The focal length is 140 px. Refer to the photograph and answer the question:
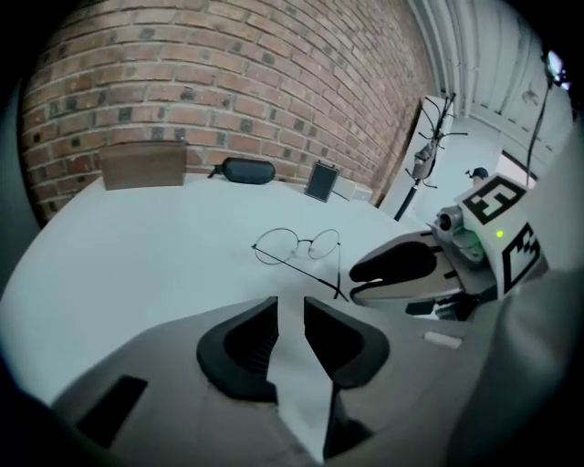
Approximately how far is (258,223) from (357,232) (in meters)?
0.261

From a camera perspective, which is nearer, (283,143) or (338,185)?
(283,143)

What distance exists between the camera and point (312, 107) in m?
0.421

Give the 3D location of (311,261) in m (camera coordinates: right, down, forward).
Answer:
(0.030, 0.047, 0.207)

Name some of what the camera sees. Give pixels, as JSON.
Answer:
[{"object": "glasses", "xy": [273, 245]}]

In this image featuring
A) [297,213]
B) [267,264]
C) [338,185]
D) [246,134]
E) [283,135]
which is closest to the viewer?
[267,264]

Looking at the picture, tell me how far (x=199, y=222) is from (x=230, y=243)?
0.070 m

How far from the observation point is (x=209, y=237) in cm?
17.7

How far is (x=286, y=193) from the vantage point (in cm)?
42.3

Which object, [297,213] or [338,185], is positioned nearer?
[297,213]

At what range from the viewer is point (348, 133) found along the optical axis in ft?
1.933

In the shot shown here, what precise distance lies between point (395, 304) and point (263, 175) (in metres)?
0.418

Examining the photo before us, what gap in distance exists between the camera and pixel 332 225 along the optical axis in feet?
1.097

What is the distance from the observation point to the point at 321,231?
11.59 inches

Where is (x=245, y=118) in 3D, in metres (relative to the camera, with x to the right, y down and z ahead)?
(-0.143, -0.348, 0.343)

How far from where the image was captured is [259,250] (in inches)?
7.51

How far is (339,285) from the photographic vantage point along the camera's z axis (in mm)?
182

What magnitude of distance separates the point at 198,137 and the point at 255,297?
44.5cm
